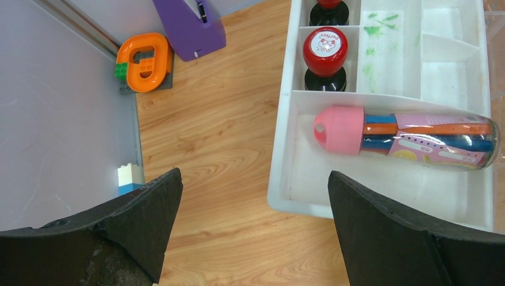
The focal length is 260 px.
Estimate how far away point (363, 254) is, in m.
0.102
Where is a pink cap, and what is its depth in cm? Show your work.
Location: (339, 122)
Edges: (314, 128), (362, 131)
Size in the image = √((362 − 314)² + (131 − 128)²) = 48 px
Real size ≈ 4.1 cm
Distance from the camera = focal length × real size / size in the image = 260 × 4.1 / 48 = 22.2 cm
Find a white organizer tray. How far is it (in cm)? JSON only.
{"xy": [416, 65], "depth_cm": 22.2}
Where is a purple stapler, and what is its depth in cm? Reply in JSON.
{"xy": [192, 22], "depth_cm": 47.8}
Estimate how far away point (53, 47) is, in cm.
44.6
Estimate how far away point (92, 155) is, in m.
0.470
